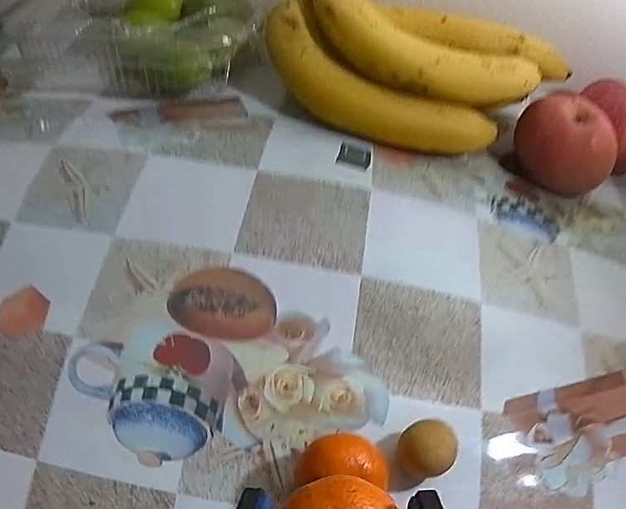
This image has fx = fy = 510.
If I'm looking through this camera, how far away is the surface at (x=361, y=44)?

30.0 cm

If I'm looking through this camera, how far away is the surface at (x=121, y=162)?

28.8 cm

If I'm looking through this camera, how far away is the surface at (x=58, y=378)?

20.8 cm

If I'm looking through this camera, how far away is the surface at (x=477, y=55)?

30.4 cm

